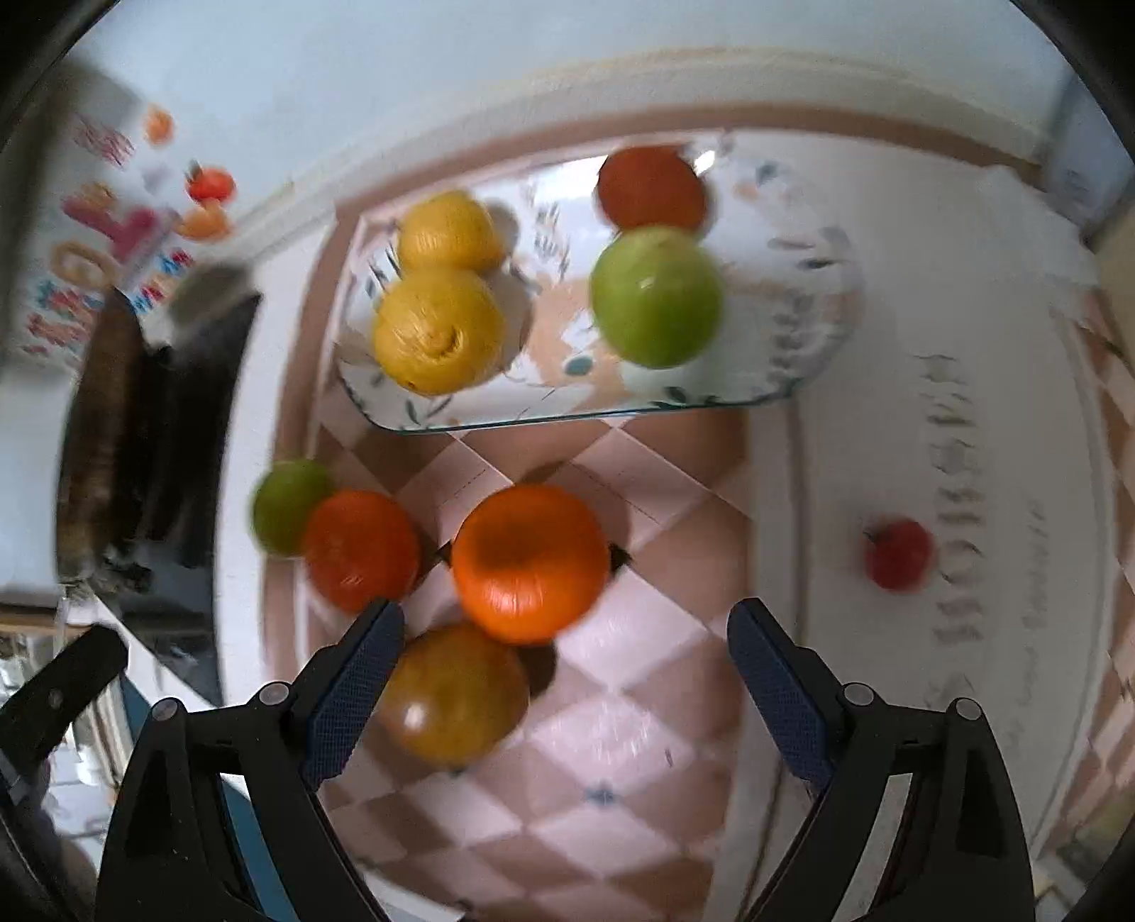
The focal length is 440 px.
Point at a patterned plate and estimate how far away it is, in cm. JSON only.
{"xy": [789, 270], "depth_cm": 17.2}
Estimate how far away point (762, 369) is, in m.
0.165
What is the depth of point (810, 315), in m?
0.161
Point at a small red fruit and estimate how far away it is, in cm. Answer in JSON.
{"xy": [900, 549], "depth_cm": 13.3}
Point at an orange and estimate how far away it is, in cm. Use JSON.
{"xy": [530, 558], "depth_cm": 15.1}
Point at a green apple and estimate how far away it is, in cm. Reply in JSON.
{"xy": [656, 286], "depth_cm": 13.7}
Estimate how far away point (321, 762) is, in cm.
6.0
